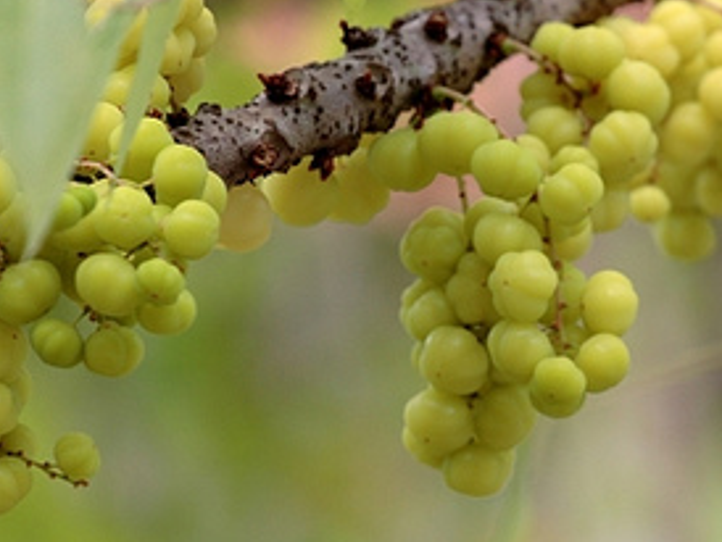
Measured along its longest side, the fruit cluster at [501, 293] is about four inches.
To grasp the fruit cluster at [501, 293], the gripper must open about three inches.
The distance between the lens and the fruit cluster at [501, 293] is twenty-six inches.
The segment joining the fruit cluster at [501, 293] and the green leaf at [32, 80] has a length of seven inches.
